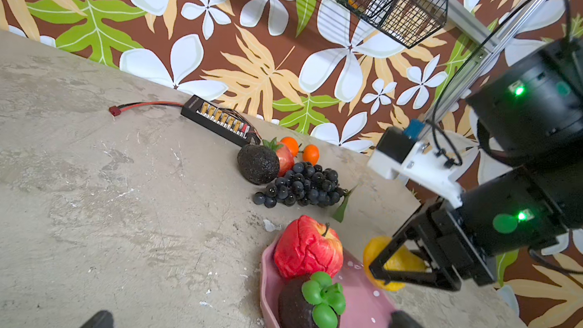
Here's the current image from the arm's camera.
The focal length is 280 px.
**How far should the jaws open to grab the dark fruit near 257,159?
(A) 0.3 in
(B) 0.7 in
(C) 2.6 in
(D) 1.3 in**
C

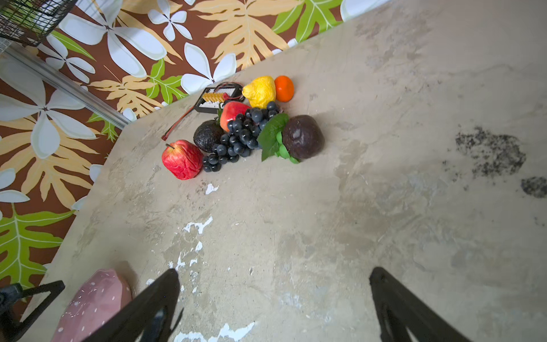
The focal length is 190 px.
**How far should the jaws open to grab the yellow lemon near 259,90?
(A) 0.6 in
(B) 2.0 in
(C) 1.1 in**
B

